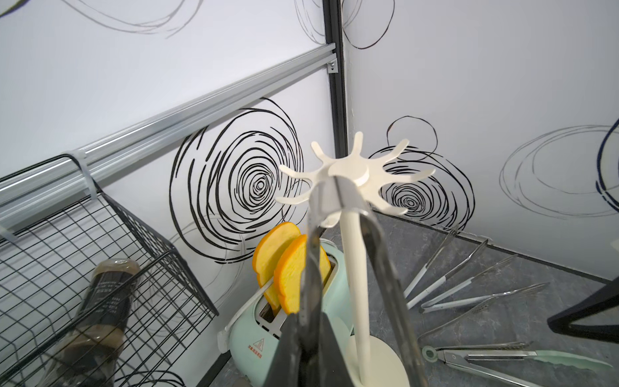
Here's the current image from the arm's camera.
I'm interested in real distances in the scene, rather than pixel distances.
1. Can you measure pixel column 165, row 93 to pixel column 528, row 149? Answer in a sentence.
The direct distance between pixel column 165, row 93 and pixel column 528, row 149 works out to 64.3 cm.
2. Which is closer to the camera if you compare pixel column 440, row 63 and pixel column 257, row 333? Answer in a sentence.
Looking at pixel column 440, row 63 and pixel column 257, row 333, what sits nearer the lens is pixel column 257, row 333.
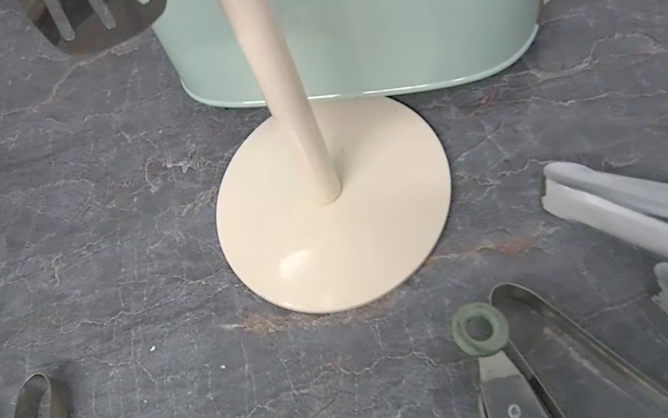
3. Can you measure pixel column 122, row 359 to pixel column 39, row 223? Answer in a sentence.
The direct distance between pixel column 122, row 359 and pixel column 39, row 223 works out to 13.1 cm.
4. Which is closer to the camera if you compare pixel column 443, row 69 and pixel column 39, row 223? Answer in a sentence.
Looking at pixel column 443, row 69 and pixel column 39, row 223, what sits nearer the lens is pixel column 443, row 69.
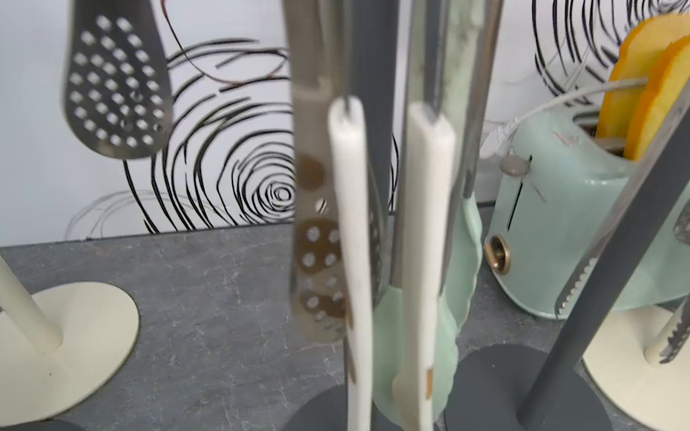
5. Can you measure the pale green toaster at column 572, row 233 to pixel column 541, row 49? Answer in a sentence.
The direct distance between the pale green toaster at column 572, row 233 and pixel column 541, row 49 works out to 24.9 cm.
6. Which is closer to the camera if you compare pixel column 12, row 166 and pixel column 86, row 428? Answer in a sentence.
Looking at pixel column 12, row 166 and pixel column 86, row 428, what sits nearer the lens is pixel column 86, row 428.
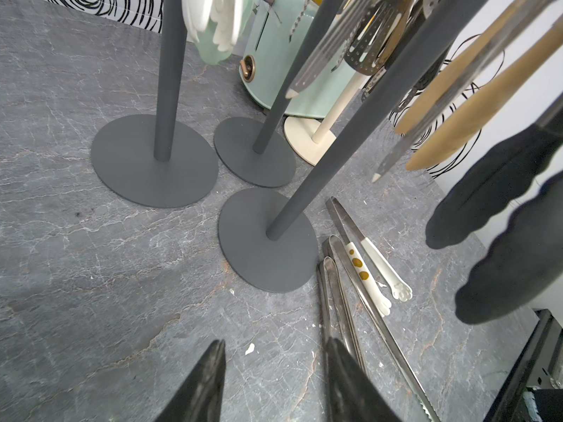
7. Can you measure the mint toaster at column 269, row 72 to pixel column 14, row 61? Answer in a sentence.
The direct distance between the mint toaster at column 269, row 72 and pixel column 14, row 61 works out to 31.9 cm.
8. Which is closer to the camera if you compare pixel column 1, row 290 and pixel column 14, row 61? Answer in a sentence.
Looking at pixel column 1, row 290 and pixel column 14, row 61, what sits nearer the lens is pixel column 1, row 290.
